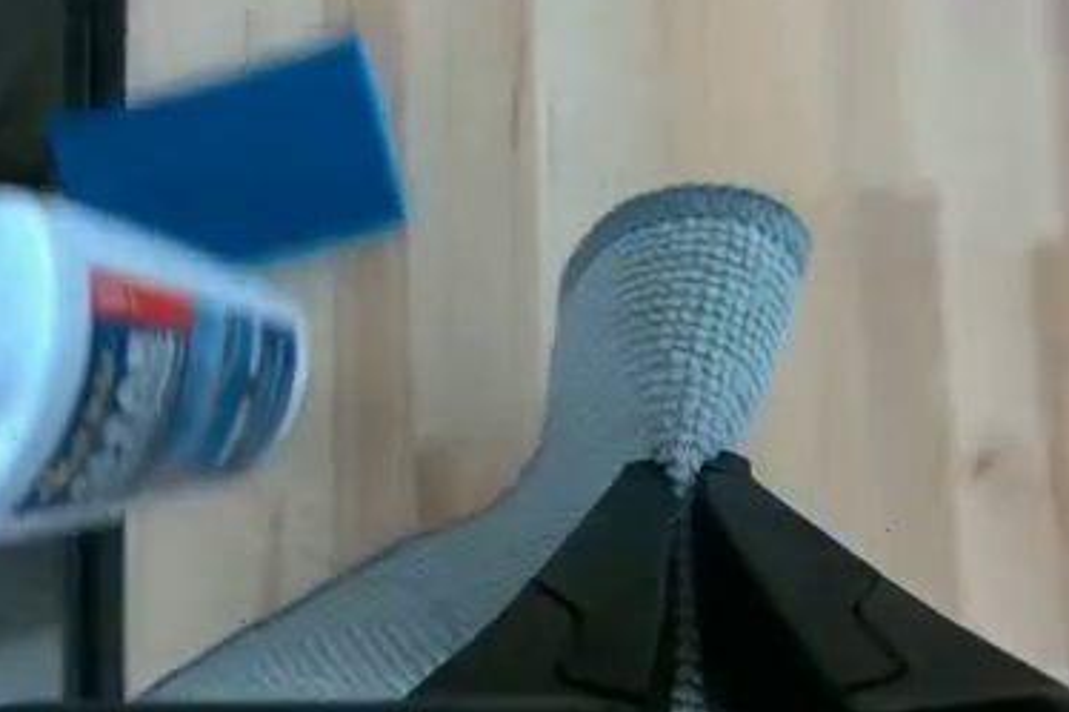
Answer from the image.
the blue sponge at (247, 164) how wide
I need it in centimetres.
6.2

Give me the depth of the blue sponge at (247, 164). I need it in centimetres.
30.7

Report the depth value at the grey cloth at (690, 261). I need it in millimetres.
121

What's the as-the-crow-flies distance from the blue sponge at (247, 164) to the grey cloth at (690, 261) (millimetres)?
232

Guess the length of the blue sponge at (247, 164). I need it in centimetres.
9.9

